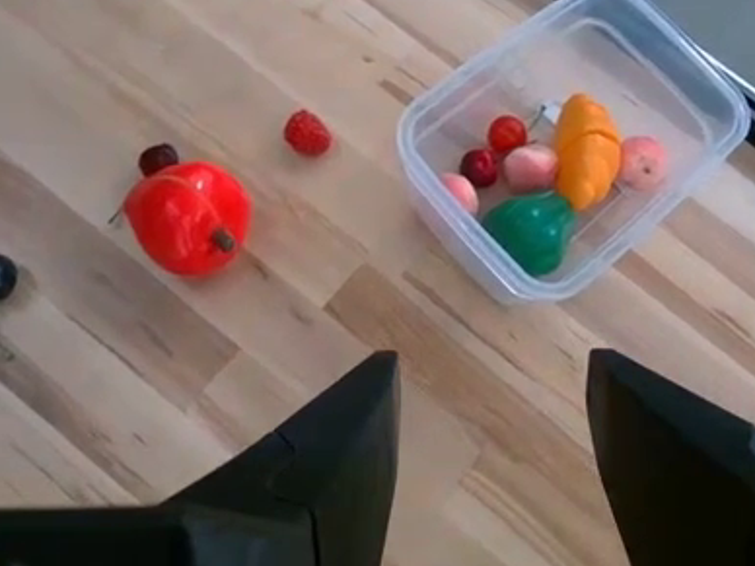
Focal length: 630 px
range to the small red berry at (306, 133) from gripper tips:
11.4 in
the red tomato at (185, 207) axial distance ahead of gripper:
8.0 in
fingertip-to-red tomato at (185, 207) lateral offset:
5.4 in left
